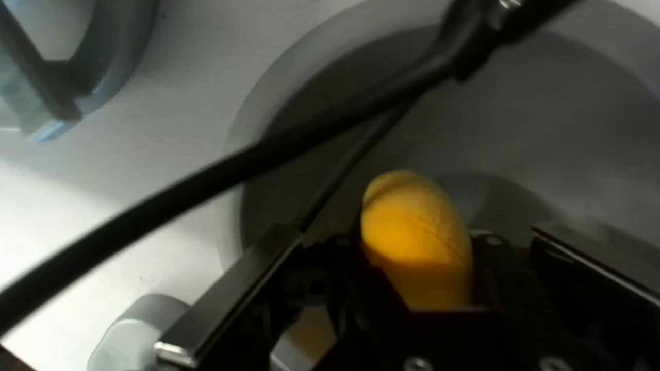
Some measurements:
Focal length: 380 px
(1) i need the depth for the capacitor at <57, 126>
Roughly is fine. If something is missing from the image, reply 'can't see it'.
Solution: can't see it
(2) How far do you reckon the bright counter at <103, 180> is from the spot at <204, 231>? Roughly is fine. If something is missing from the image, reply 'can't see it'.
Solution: About 2 in.
